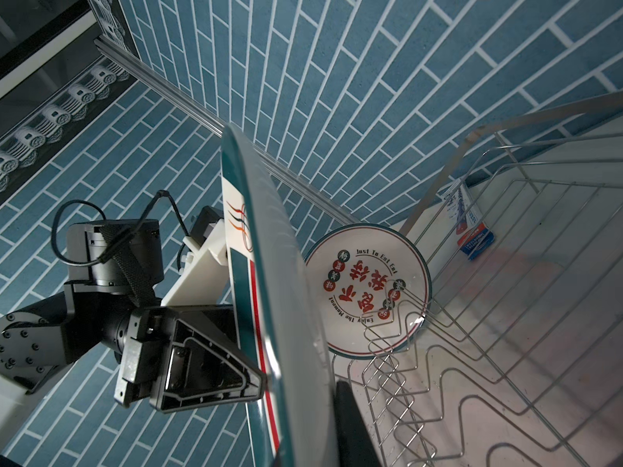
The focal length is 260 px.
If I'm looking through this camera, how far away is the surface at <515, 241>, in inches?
13.2 inches.
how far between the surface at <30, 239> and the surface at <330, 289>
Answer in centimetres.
73.0 centimetres.
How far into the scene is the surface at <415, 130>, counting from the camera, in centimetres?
49.7 centimetres.
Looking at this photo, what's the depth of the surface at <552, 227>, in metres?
0.300 metres.
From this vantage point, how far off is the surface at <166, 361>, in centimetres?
17.6 centimetres.
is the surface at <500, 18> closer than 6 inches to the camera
No.
